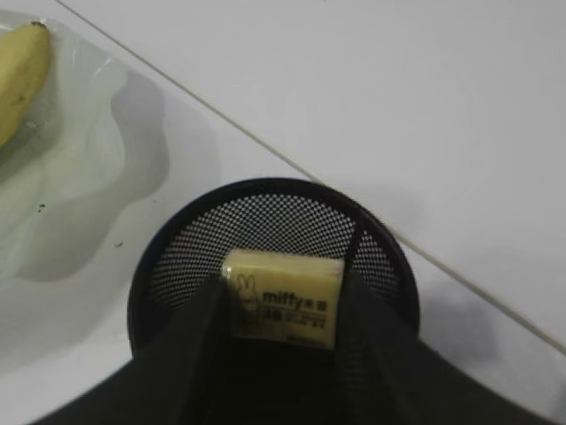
Between the yellow eraser at [285, 297] and the spot at pixel [363, 192], the one closer to the camera is the yellow eraser at [285, 297].
The spot at pixel [180, 109] lies at roughly 31.5 centimeters from the camera.
In this image, the depth of the spot at pixel [461, 60] is roughly 34.6 centimeters.
From the yellow eraser at [285, 297] to the spot at pixel [363, 192] it is 17.1 centimeters.
The spot at pixel [484, 230] is at a depth of 25.7 centimeters.
